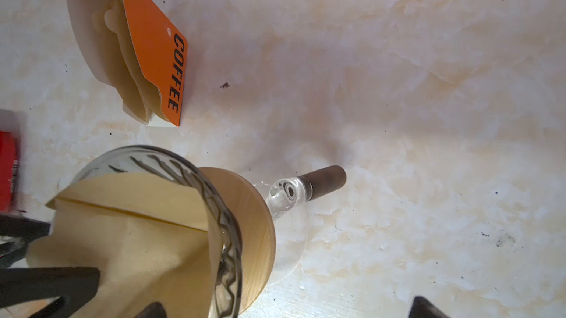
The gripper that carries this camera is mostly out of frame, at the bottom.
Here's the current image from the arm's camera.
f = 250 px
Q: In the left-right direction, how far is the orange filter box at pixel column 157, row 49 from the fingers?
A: left by 0.136 m
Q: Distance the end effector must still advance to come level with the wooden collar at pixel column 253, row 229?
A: 0.069 m
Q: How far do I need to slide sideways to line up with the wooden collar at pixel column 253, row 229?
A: left by 0.021 m
